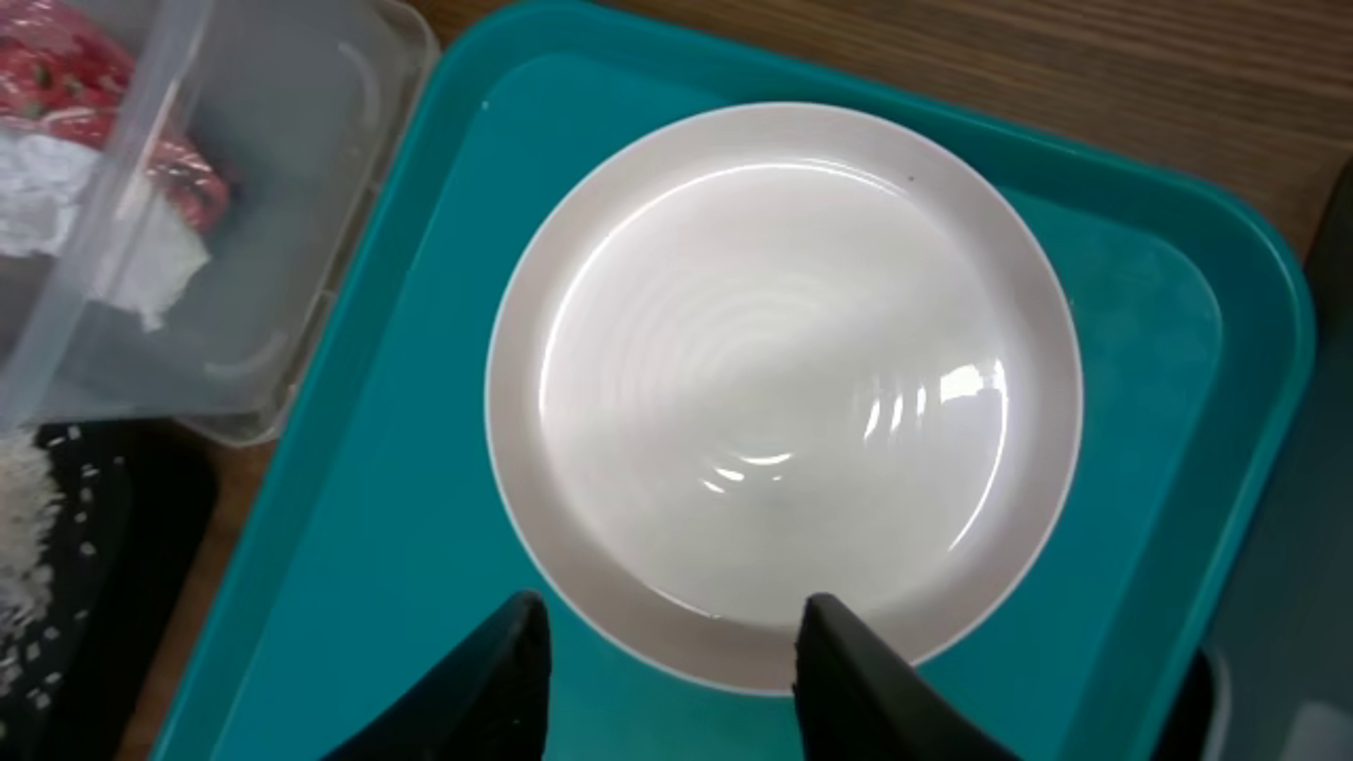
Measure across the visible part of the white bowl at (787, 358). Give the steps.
Physical span ≈ 18.7 cm
Opposite edges: (494, 458), (1072, 330)
Span in pixels = √((1072 − 494)² + (458 − 330)²) = 592 px
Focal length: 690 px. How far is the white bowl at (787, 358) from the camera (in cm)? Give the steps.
Depth = focal length × physical span ÷ span in pixels = 690 × 18.7 ÷ 592 = 21.8 cm
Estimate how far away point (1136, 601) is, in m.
0.209
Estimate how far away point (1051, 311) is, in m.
0.205
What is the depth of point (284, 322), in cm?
28.1
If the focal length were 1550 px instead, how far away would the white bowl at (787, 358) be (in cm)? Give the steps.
Depth = focal length × physical span ÷ span in pixels = 1550 × 18.7 ÷ 592 = 49.0 cm
